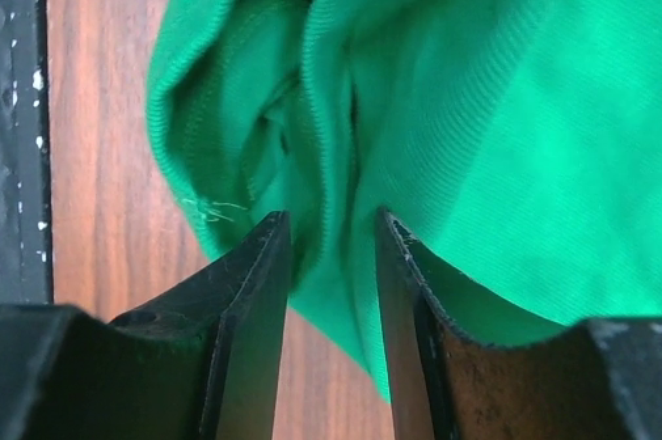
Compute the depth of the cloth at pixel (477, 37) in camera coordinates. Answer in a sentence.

Looking through the camera, the cloth is about 5.8 in away.

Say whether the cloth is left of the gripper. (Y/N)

N

